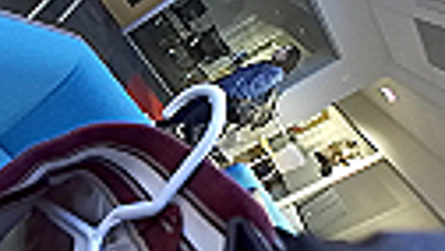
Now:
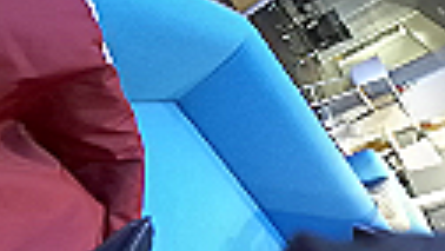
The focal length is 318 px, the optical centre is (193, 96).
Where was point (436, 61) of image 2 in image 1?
[300, 72]
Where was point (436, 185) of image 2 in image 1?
[304, 182]
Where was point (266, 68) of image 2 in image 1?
[104, 92]
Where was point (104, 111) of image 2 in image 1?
out of view
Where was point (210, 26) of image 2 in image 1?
[14, 50]
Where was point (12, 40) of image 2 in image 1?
out of view
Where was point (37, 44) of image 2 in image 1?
out of view
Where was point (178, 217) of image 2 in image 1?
out of view
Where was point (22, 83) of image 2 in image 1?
out of view
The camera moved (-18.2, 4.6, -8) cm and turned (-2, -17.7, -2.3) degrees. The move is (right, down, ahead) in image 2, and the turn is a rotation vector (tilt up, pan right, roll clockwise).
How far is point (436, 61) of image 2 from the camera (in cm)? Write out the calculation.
Same point in image 1: (300, 72)
Lens distortion: small
Corrected for the turn = (300, 72) rotated by (2, 17.7, 2.3) degrees = (429, 63)
Disparity in x = 429 - 436 = -7 px, too small to triangulate
Depth by eye: about 309.0 cm
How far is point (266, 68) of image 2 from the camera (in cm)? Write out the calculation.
Same point in image 1: (104, 92)
Lens distortion: small
Corrected for the turn = (104, 92) rotated by (2, 17.7, 2.3) degrees = (205, 80)
Disparity in x = 205 - 266 = -61 px
Pixels from centre = 205 - 193 = 12 px
Depth = (focal length * move right - pixels from centre * move ahead) / disparity = (318 * (-18.2) - 12 * (-8)) / (-61) = (-5787.6 - (-96)) / (-61) = -5691.6 / (-61) = 93.3 cm
